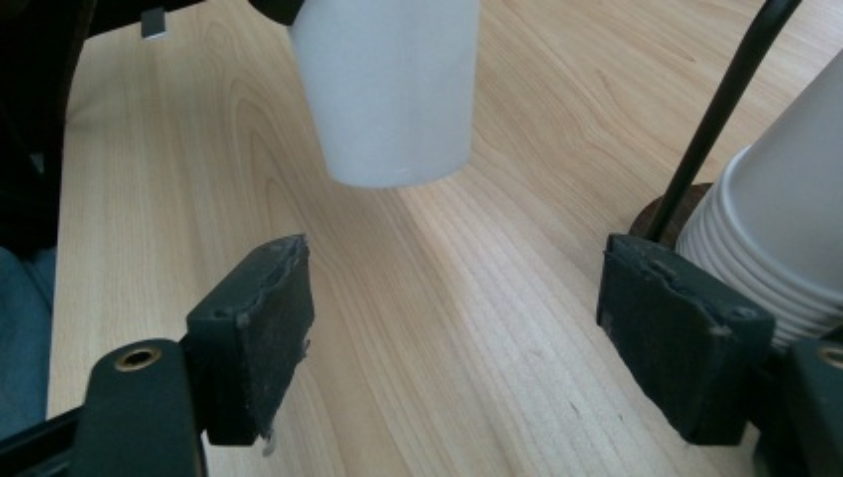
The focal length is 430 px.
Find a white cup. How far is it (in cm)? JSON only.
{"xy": [384, 50], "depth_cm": 12.3}
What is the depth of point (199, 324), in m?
0.067
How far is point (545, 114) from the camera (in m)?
0.270
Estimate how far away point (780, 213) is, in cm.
13.2
